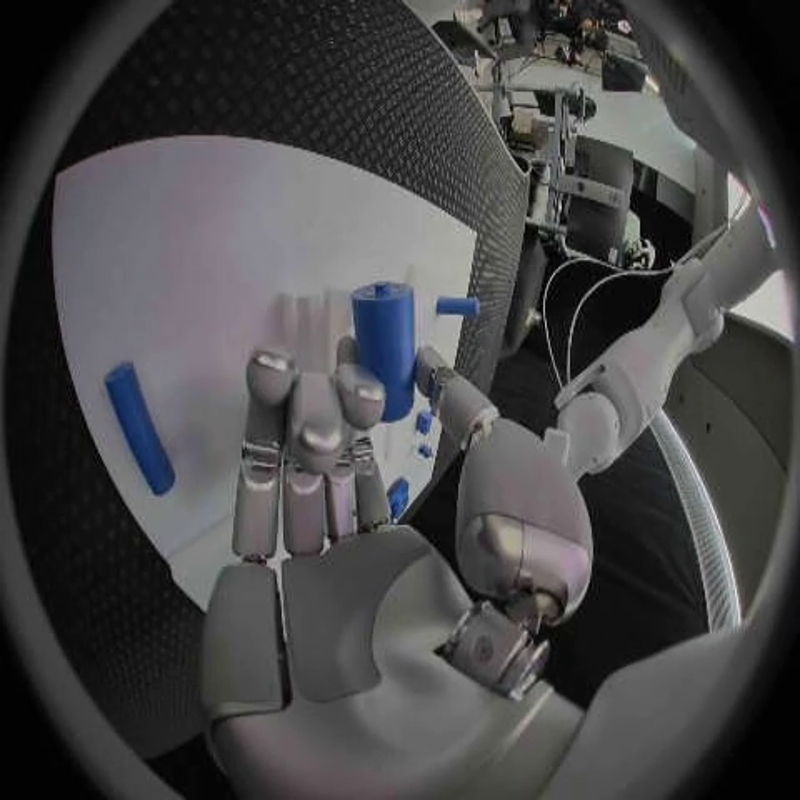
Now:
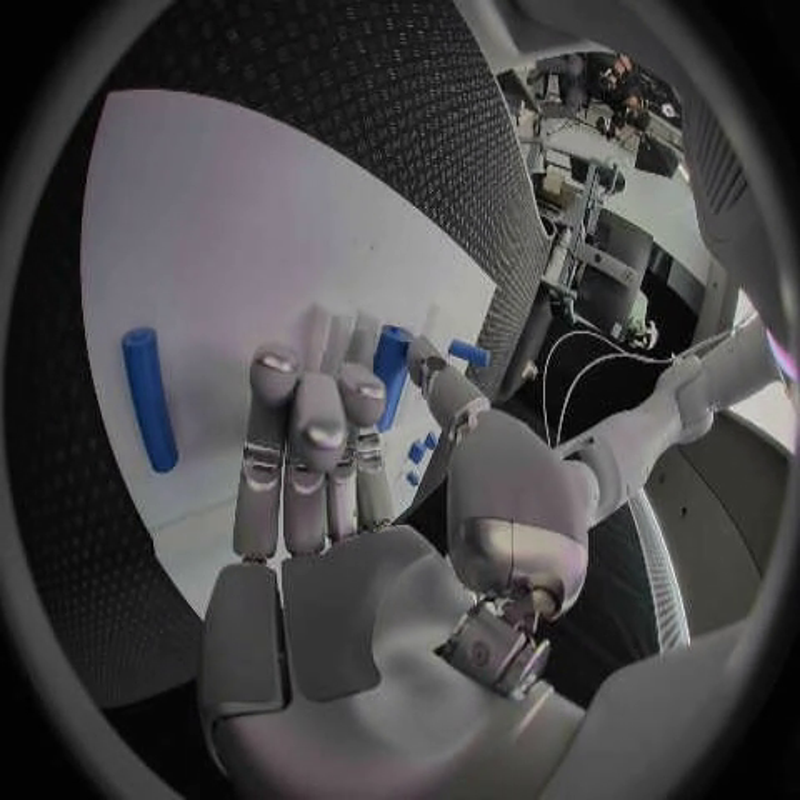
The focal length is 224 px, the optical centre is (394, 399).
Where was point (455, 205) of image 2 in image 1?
[420, 164]
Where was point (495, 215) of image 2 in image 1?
[464, 166]
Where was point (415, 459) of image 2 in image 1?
[424, 430]
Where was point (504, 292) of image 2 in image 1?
[488, 240]
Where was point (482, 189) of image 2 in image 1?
[445, 142]
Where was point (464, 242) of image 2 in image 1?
[435, 199]
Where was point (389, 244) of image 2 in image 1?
[356, 218]
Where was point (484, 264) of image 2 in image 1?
[460, 215]
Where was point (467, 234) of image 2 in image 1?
[437, 190]
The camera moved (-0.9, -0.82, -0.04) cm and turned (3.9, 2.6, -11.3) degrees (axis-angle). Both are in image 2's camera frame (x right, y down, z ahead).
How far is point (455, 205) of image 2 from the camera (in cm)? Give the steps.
Match in image 1: (420, 164)
Lens distortion: too large to triangulate
Depth: about 15.9 cm
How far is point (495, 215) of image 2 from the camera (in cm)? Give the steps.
Match in image 1: (464, 166)
Lens distortion: too large to triangulate
Depth: about 21.2 cm
